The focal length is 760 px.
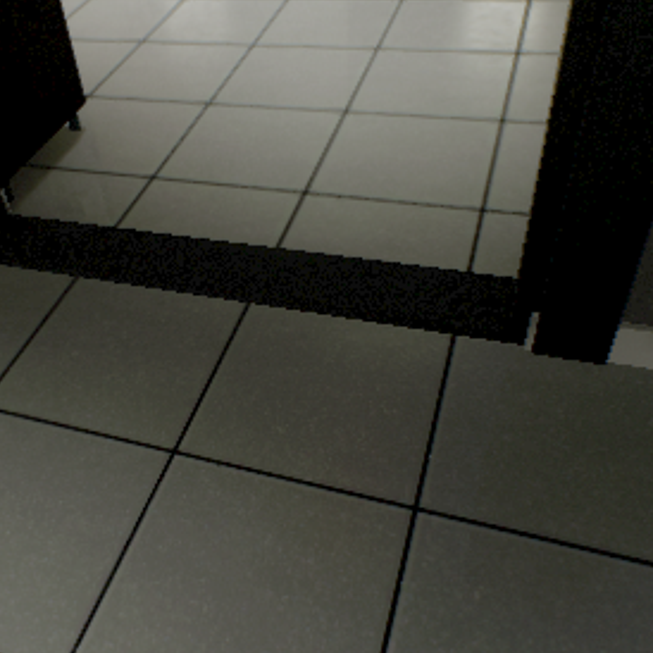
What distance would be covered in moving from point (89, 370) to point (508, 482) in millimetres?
956

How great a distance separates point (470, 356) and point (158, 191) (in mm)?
1112

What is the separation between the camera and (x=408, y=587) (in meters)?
1.36

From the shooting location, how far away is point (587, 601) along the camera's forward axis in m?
1.35

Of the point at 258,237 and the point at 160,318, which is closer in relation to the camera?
the point at 160,318

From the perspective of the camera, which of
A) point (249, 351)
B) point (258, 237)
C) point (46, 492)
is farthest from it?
point (258, 237)

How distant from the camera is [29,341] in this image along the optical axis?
1.83m

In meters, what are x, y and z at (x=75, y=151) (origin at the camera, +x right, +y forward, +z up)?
(-0.88, 2.53, 0.60)

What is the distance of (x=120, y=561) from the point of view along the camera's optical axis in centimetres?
139

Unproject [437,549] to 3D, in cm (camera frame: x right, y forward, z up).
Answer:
(19, 142, -40)

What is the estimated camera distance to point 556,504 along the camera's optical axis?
1495 millimetres

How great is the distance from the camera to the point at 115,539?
142 centimetres

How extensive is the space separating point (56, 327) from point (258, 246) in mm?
579

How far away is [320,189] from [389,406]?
0.87 meters

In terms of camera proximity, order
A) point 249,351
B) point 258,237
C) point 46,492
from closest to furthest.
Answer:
point 46,492 < point 249,351 < point 258,237

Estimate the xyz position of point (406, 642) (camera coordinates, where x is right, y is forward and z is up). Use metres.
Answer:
(0.12, 1.29, -0.52)

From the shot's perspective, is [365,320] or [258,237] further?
[258,237]

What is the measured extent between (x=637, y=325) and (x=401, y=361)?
478mm

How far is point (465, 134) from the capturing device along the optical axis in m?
2.50

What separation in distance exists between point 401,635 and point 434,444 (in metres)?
0.41

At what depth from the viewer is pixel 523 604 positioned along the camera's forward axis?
1.35 metres

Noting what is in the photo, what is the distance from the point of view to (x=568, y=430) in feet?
5.33
